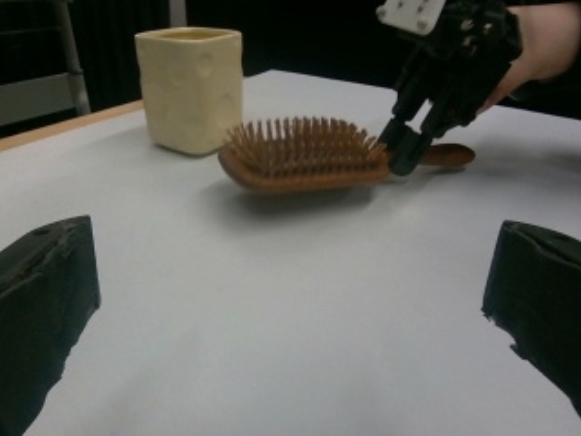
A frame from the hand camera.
When you look at this picture and think about how far things are from the camera, which would you say is nearer, pixel (327,149) or pixel (227,22)?
pixel (327,149)
From this vantage point, how far off is pixel (487,326) in m? No need to be exact. Number only.
0.2
From this vantage point, how far off is pixel (327,66) in m? No need to be exact. Number only.
1.4
What's the z-distance of pixel (284,177) from the camera in m? No need to be exact. Number only.
0.3
Give me the depth of pixel (296,35). In m, please. No need to be exact. Number only.
1.4
